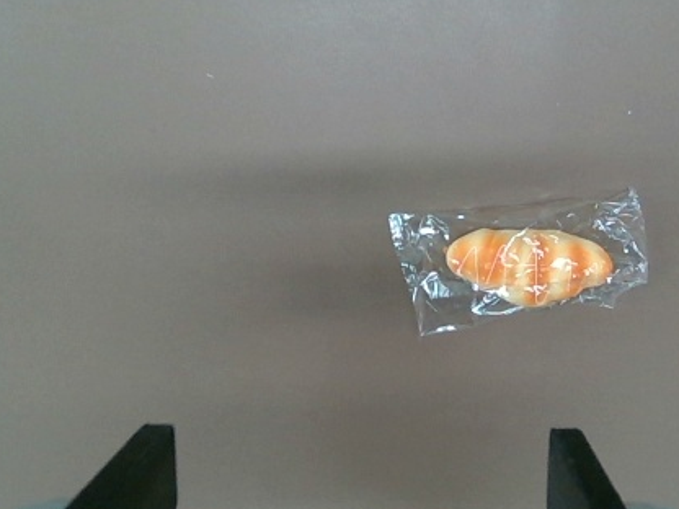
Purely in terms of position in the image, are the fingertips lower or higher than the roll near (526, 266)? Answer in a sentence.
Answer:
In the image, the fingertips appear lower than the roll near (526, 266).
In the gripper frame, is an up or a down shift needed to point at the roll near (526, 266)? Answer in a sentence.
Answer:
For pointing at the roll near (526, 266), the required vertical shift in the gripper's own frame is down.
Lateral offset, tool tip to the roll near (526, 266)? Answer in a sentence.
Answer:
The left-right offset of the roll near (526, 266) with respect to the end effector is 4.3 inches to the right.
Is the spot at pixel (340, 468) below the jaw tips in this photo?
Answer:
Yes.
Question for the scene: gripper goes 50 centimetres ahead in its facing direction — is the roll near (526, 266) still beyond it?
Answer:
no
